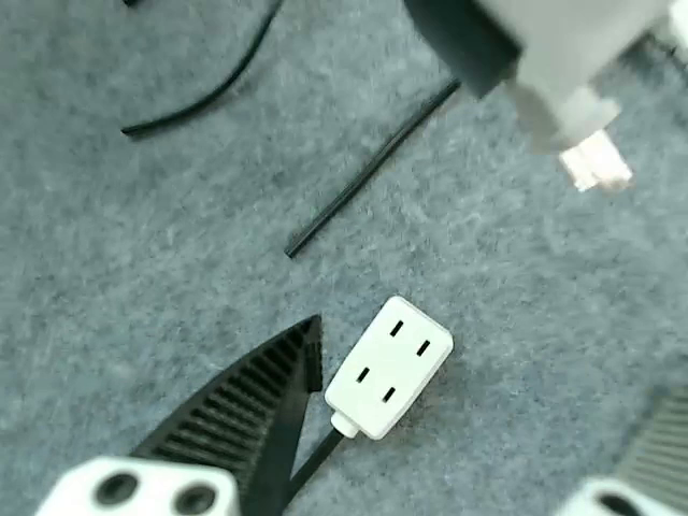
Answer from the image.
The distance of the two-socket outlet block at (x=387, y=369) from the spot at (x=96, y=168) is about 16 centimeters.
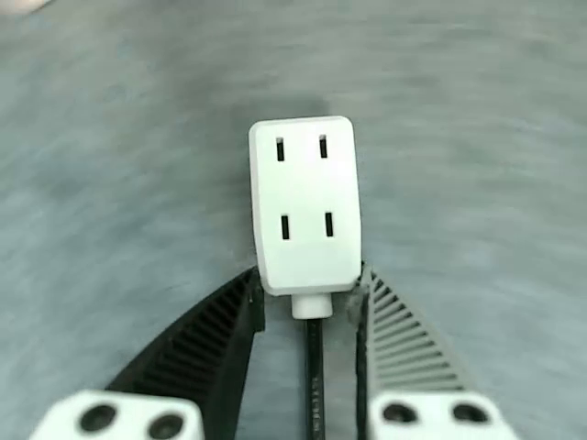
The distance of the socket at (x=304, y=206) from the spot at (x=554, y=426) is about 11 centimeters.
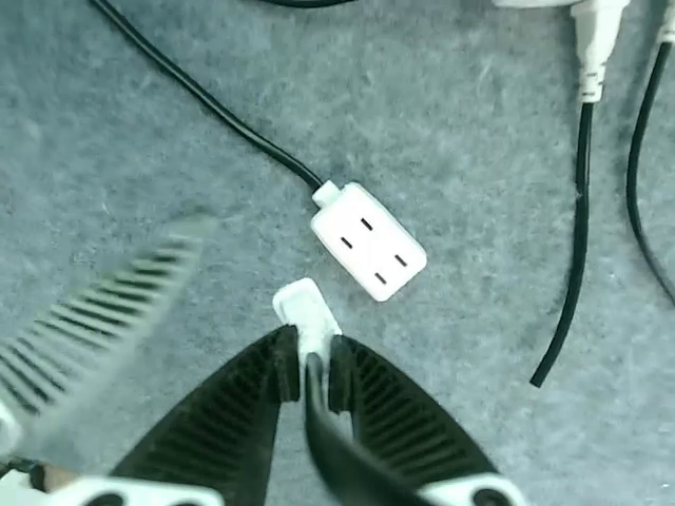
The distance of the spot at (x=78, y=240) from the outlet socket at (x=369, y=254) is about 14 centimeters.
